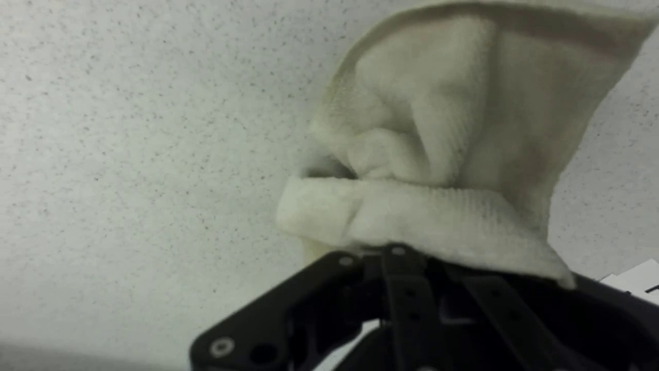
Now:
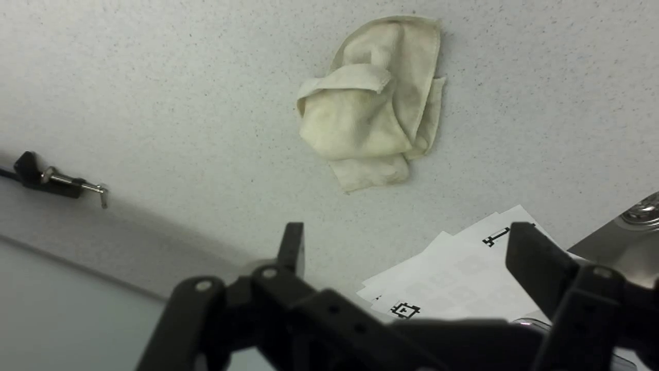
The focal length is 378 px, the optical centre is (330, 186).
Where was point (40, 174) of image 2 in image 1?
out of view
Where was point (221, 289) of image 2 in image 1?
on the gripper
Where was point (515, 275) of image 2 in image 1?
on the gripper
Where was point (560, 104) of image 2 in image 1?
out of view
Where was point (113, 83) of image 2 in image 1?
out of view
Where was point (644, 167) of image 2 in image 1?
out of view
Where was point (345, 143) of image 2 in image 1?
hidden
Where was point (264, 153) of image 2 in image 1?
[225, 251]
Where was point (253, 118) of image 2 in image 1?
[194, 203]
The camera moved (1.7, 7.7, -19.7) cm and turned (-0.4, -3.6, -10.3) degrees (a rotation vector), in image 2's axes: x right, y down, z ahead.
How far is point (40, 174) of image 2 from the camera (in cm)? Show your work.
In image 1: out of view, so can't triangulate
Estimated depth ≈ 57.1 cm
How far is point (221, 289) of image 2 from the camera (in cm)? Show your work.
In image 1: it moves with the camera, so can't triangulate
Estimated depth ≈ 10.8 cm
